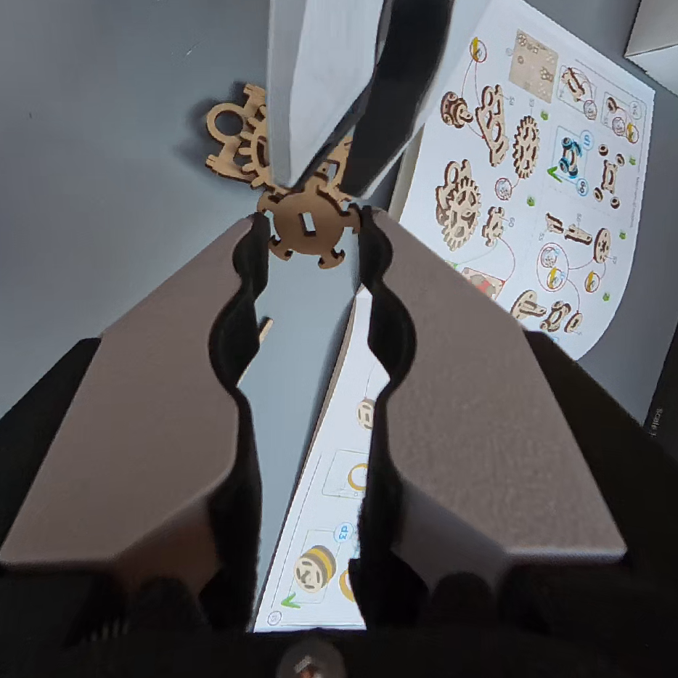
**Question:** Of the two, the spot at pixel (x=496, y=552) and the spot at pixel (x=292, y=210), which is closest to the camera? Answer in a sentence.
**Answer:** The spot at pixel (x=496, y=552) is closest.

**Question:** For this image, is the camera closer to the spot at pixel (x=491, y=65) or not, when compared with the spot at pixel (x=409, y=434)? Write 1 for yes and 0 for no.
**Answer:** 0

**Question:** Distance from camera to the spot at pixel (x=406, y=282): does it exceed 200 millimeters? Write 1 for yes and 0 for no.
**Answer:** 0

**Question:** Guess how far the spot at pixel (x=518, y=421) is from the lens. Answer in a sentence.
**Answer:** The camera is 82 millimeters from the spot at pixel (x=518, y=421).

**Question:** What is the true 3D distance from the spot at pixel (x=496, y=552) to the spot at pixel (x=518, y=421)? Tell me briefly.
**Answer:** approx 20 millimeters

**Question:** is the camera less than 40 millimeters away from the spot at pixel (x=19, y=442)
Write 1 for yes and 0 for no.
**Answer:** 0

